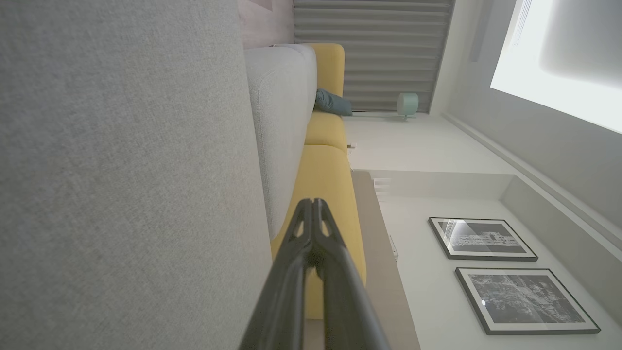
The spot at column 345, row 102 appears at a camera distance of 253 cm.
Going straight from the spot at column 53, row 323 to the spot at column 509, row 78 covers 340 cm.
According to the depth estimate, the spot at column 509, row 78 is 239 cm from the camera.
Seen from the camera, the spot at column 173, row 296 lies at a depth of 19 cm.
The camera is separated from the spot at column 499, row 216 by 197 cm.
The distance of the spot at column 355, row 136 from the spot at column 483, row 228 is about 159 cm.
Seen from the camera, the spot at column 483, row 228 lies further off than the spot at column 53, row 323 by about 171 cm.
